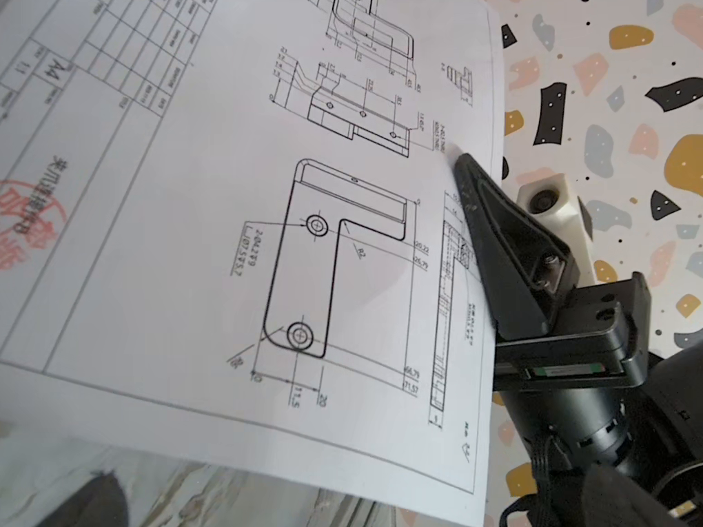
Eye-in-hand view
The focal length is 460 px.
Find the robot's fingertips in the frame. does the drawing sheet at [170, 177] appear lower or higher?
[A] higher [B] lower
A
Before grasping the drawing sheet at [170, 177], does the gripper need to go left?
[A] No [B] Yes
B
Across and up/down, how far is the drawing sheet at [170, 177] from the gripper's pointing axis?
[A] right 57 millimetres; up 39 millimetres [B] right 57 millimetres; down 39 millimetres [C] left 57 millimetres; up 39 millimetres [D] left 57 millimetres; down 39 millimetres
C
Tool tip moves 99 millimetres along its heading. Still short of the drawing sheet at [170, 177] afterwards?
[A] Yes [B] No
B
